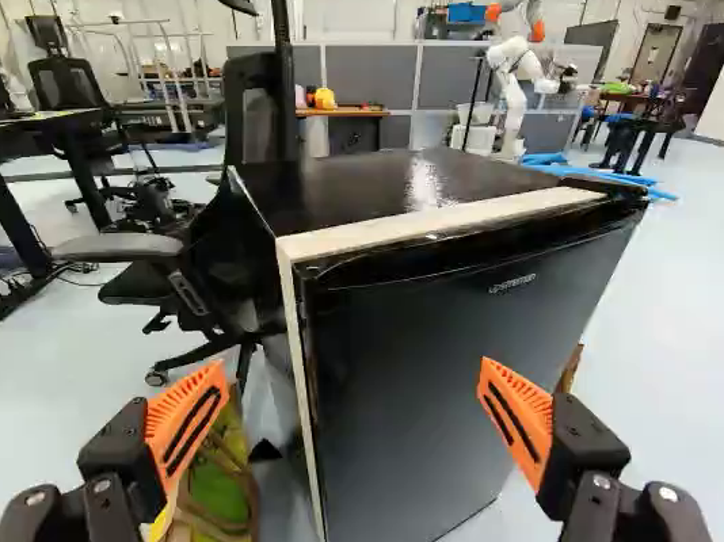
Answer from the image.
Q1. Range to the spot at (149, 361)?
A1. about 1.24 m

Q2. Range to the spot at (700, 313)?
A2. about 1.54 m

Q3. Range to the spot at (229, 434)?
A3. about 0.75 m

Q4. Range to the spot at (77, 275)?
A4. about 1.82 m

